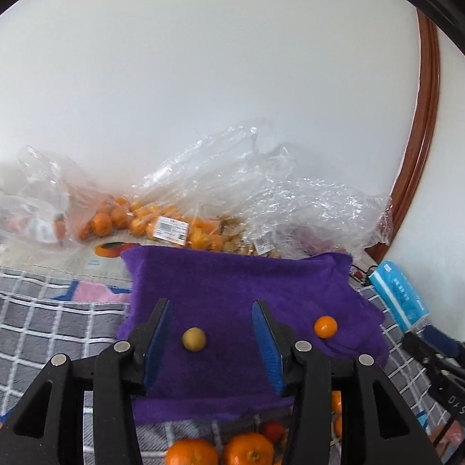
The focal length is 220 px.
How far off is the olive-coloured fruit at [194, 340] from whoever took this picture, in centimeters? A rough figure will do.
21 centimeters
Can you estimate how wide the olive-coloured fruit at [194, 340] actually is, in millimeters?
25 millimeters
